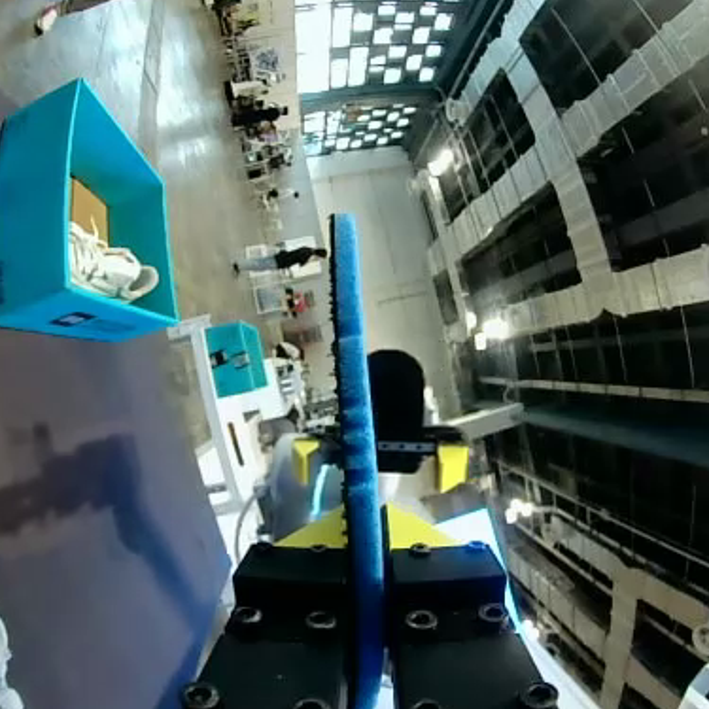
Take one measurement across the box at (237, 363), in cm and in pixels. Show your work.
True size ≈ 26.9 cm
Edge pixels: (230, 324), (243, 391)
Size in pixels = √((243 - 230)² + (391 - 324)²) = 68 px
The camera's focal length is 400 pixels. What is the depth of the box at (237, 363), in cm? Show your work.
Depth = focal length · true size / size in pixels = 400 · 26.9 / 68 = 158.2 cm
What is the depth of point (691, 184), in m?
3.873
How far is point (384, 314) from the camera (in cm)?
884.6
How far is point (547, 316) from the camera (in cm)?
692.3
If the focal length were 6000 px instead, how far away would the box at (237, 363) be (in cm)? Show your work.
Depth = focal length · true size / size in pixels = 6000 · 26.9 / 68 = 2373.5 cm
